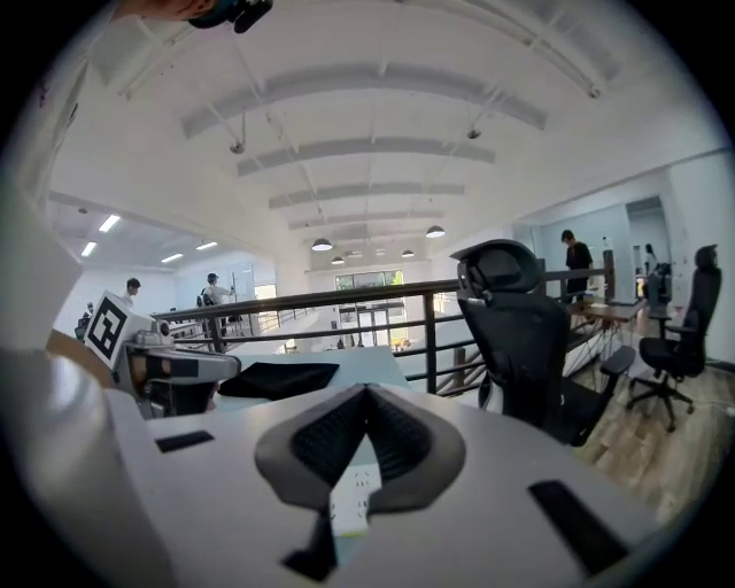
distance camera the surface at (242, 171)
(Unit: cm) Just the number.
264.1
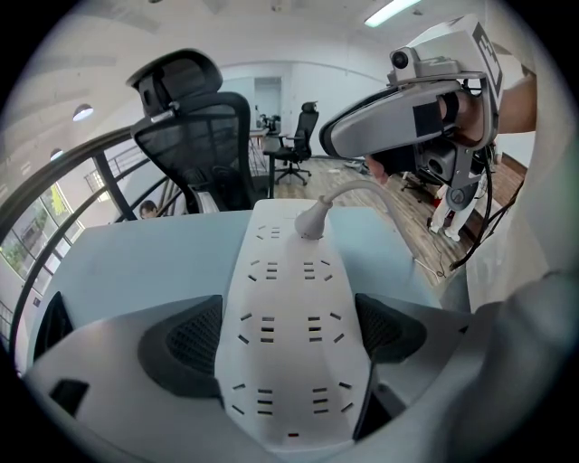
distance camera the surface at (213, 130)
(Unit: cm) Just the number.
35.7
